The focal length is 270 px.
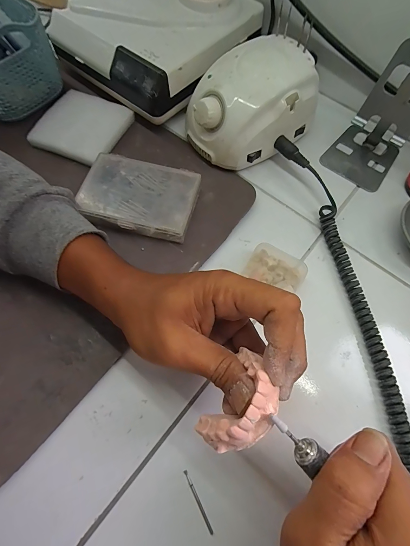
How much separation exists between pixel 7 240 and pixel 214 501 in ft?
0.859

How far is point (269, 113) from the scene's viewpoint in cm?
28.2

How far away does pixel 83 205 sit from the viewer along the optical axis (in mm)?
284

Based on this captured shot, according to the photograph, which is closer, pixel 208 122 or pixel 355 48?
pixel 208 122

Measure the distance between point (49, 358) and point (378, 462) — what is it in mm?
253

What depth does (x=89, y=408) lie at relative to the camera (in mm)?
235

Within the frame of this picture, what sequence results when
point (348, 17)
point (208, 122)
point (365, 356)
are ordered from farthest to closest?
point (348, 17), point (208, 122), point (365, 356)

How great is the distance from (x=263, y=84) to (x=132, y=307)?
256 millimetres

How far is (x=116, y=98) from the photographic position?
351 millimetres

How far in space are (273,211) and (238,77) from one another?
0.141m

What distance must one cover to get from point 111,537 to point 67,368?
129 mm

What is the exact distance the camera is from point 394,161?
33.8 centimetres

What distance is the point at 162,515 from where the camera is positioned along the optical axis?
0.209m

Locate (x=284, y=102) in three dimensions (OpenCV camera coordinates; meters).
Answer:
(0.084, -0.179, 0.283)

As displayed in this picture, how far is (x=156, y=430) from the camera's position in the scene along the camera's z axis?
0.230m

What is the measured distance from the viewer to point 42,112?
352 mm

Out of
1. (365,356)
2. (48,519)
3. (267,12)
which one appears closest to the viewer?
(48,519)

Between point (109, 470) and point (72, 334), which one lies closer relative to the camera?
point (109, 470)

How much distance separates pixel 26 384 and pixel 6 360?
28mm

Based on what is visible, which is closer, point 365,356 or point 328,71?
point 365,356

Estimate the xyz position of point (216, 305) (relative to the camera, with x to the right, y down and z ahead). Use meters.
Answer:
(0.008, 0.021, 0.181)

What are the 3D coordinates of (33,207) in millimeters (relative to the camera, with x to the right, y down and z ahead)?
(-143, -55, 232)

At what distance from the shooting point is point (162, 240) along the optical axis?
0.293 metres
